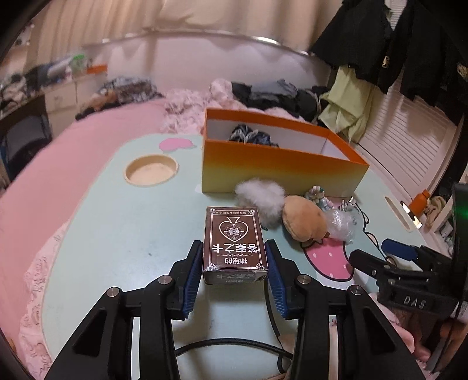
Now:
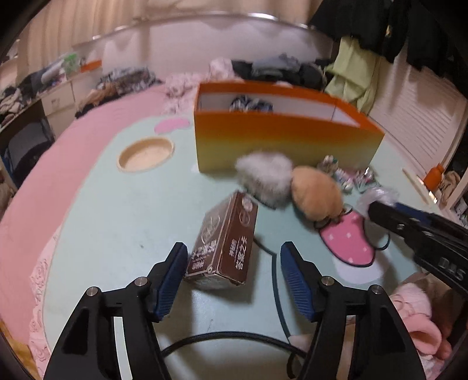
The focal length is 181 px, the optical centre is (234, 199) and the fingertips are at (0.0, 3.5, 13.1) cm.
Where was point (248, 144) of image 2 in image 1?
[247, 171]
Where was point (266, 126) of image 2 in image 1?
[264, 157]
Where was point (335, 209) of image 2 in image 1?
[319, 233]
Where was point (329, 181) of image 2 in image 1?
[314, 209]
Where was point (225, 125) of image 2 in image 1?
[229, 153]
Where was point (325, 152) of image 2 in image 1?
[314, 182]
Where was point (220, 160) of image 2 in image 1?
[222, 184]
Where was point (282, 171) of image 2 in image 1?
[276, 197]
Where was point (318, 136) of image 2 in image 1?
[309, 168]
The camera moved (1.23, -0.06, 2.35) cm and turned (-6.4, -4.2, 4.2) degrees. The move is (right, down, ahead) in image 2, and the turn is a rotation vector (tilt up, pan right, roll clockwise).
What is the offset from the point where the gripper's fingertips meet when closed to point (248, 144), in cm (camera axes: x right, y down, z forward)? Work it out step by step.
Match in image 1: (247, 171)
Lens distortion: small
Corrected for the turn = (247, 171) rotated by (6.4, 4.2, -4.2) degrees = (258, 148)
Shift in x = 258 - 248 = 10 px
Pixels from centre = 258 - 234 = 24 px
Depth = (focal length * move right - pixels from centre * move ahead) / shift = (181 * 1.23 - 24 * 2.35) / 10 = (222.63 - 56.4) / 10 = 166.23 / 10 = 16.6 cm
Right of the camera = (x - centre x) * depth / focal length = (248 - 234) * 16.6 / 181 = 1.3 cm
Down from the camera = (y - centre y) * depth / focal length = (144 - 199) * 16.6 / 181 = -5.0 cm
From the fingertips = (right, down, depth) - fingertips = (1.3, -5.0, 16.6) - (0.0, 3.5, 13.1) = (1.3, -8.5, 3.5) cm
Between the fingers? no
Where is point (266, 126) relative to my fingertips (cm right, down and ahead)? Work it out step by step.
Match in image 1: (264, 157)
Lens distortion: too large to triangulate
Depth ~ 15.0 cm
Right of the camera ~ 2.9 cm
Down from the camera ~ -6.4 cm
From the fingertips = (right, down, depth) - fingertips = (2.9, -6.4, 15.0) - (0.0, 3.5, 13.1) = (2.9, -9.9, 1.9) cm
Between the fingers? no
